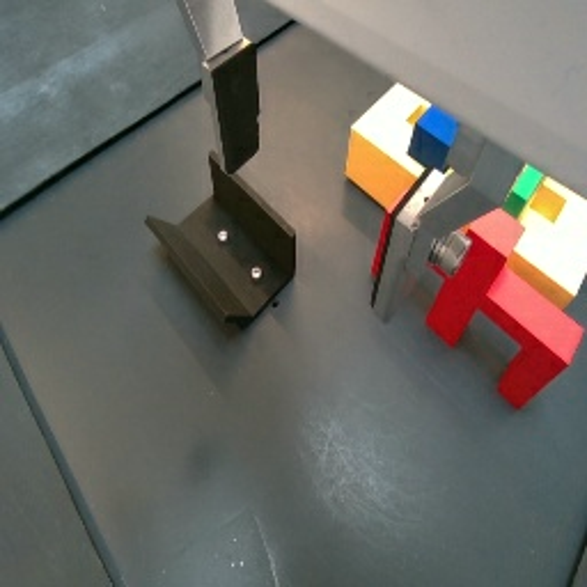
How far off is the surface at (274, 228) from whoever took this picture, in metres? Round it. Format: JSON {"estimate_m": 0.33}
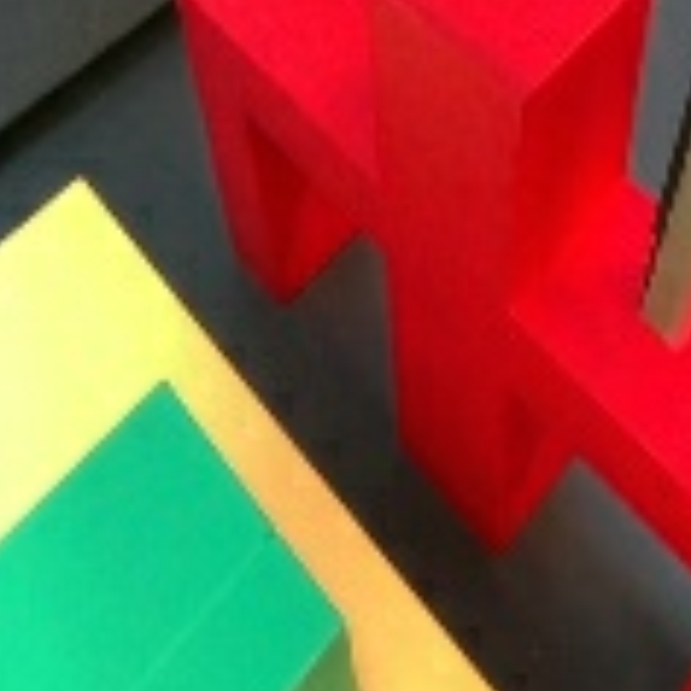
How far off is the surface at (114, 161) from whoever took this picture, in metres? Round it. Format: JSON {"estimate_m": 0.26}
